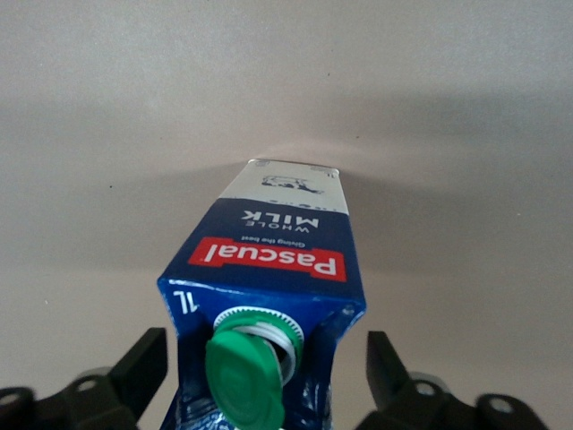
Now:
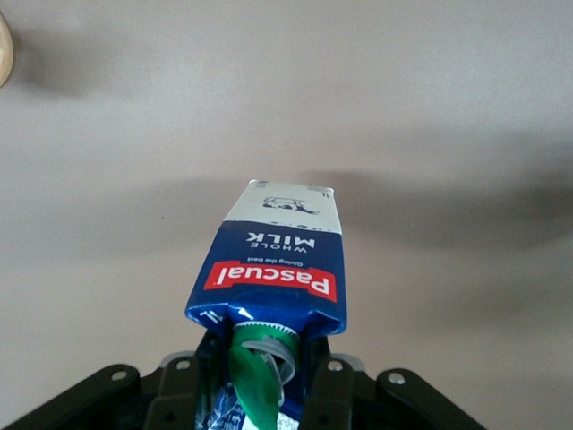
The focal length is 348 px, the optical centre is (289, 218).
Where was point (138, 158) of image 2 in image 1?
[63, 83]
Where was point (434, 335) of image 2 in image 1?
[522, 375]
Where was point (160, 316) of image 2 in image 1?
[117, 334]
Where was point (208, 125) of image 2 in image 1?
[182, 26]
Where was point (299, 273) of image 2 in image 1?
moved
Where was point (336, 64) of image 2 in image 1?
out of view
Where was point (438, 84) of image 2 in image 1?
out of view
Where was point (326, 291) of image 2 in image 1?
moved
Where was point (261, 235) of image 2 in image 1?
moved
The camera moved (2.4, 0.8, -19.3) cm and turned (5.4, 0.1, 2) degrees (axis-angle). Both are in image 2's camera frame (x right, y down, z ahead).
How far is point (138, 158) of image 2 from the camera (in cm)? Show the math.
Match in image 1: (63, 83)
Lens distortion: small
Corrected for the turn = (63, 83) rotated by (-5.4, -0.1, -2) degrees = (65, 127)
Shift in x = 65 − 138 = -73 px
Pixels from centre = 65 − 289 = -224 px
Depth = (focal length × move right − pixels from centre × move ahead) ÷ shift = (348 × 2.4 − (-224) × (-19.3)) ÷ (-73) = (835.2 − 4323.2) ÷ (-73) = -3488 ÷ (-73) = 47.8 cm
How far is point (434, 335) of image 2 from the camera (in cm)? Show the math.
Match in image 1: (522, 375)
Lens distortion: small
Corrected for the turn = (522, 375) rotated by (-5.4, -0.1, -2) degrees = (538, 407)
Shift in x = 538 − 434 = 104 px
Pixels from centre = 538 − 289 = 249 px
Depth = (focal length × move right − pixels from centre × move ahead) ÷ shift = (348 × 2.4 − 249 × (-19.3)) ÷ 104 = (835.2 − (-4805.7)) ÷ 104 = 5640.9 ÷ 104 = 54.2 cm
